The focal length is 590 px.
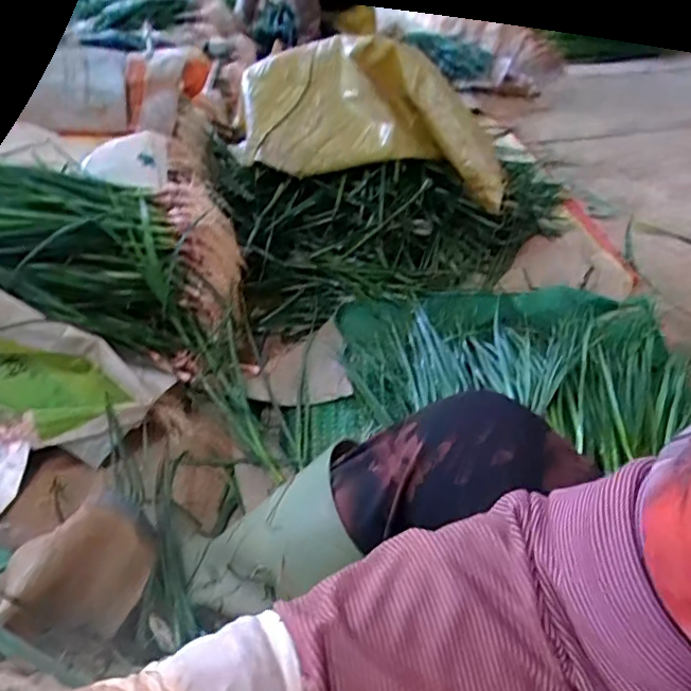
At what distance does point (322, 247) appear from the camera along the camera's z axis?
3.644ft

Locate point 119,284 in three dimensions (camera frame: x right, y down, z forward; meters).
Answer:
(-0.313, -0.084, 0.818)

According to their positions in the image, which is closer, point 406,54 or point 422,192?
point 406,54

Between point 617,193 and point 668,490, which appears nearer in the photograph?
point 668,490

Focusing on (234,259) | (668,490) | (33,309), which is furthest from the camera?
(234,259)

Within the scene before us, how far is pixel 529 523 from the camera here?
0.284 metres

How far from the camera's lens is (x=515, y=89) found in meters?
1.687

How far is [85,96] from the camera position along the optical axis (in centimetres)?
112.9

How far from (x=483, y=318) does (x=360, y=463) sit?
0.558 m

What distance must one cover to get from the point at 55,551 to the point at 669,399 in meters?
0.869

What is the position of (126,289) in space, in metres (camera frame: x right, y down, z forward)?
(-0.306, -0.078, 0.827)

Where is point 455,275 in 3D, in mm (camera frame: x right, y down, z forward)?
(194, -125, 1048)

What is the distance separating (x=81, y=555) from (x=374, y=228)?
0.717 metres

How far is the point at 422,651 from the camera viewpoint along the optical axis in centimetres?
25.2

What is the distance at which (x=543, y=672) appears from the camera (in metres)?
0.256

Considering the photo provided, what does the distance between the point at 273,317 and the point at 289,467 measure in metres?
0.348

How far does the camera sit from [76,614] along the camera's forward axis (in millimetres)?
544

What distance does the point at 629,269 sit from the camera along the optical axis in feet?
3.624

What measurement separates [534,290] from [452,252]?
165 millimetres

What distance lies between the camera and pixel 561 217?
1272 millimetres

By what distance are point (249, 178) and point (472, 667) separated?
980mm

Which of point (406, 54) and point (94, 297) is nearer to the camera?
point (94, 297)

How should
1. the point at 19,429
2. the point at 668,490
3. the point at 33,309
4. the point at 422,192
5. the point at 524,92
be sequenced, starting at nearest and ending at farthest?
1. the point at 668,490
2. the point at 33,309
3. the point at 19,429
4. the point at 422,192
5. the point at 524,92
